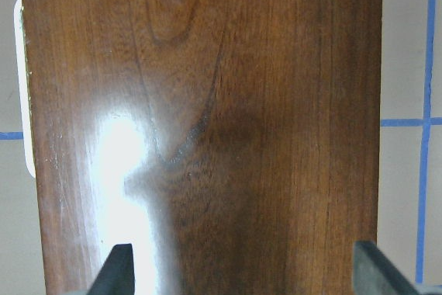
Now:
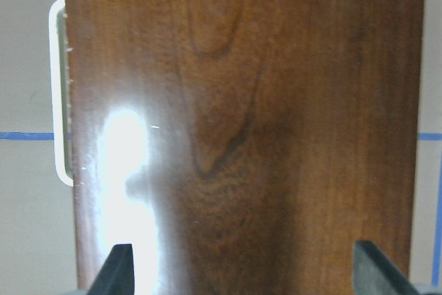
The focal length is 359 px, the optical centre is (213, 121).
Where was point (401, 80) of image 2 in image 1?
[360, 62]
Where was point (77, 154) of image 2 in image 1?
[39, 147]
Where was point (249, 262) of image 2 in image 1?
[216, 249]
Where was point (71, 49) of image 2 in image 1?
[30, 41]
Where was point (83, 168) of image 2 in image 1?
[45, 160]
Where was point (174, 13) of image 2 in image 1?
[131, 2]
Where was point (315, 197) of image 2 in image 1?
[279, 182]
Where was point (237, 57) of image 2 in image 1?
[196, 43]
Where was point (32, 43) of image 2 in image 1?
[8, 41]
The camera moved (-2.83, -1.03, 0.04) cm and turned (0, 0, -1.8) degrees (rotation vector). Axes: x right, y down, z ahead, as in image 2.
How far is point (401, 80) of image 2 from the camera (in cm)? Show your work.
In image 1: (360, 62)
Lens distortion: small
Corrected for the turn = (360, 62) rotated by (0, 0, 1.8) degrees = (362, 67)
Disparity in x = 362 − 401 = -39 px
Pixels from centre = 362 − 213 = 149 px
Depth = (focal length × move right − pixels from centre × move ahead) / disparity = (359 × (-2.83) − 149 × 0.04) / (-39) = (-1015.97 − 5.96) / (-39) = -1021.93 / (-39) = 26.2 cm
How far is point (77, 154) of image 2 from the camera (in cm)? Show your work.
In image 1: (39, 147)
Lens distortion: small
Corrected for the turn = (39, 147) rotated by (0, 0, 1.8) degrees = (38, 142)
Disparity in x = 38 − 77 = -39 px
Pixels from centre = 38 − 213 = -175 px
Depth = (focal length × move right − pixels from centre × move ahead) / disparity = (359 × (-2.83) − (-175) × 0.04) / (-39) = (-1015.97 − (-7)) / (-39) = -1008.97 / (-39) = 25.9 cm
